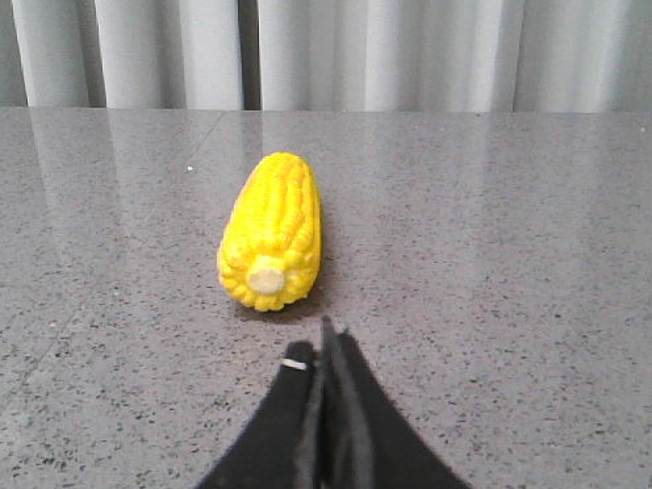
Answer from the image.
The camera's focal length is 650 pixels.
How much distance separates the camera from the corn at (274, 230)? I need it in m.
0.304 m
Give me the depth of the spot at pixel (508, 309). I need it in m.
0.325 m
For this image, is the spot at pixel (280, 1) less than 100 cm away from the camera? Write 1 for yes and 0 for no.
1
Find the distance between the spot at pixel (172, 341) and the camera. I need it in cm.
29.9 cm
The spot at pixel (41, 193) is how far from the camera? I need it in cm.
46.5 cm
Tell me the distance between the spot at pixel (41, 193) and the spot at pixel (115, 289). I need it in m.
0.168 m
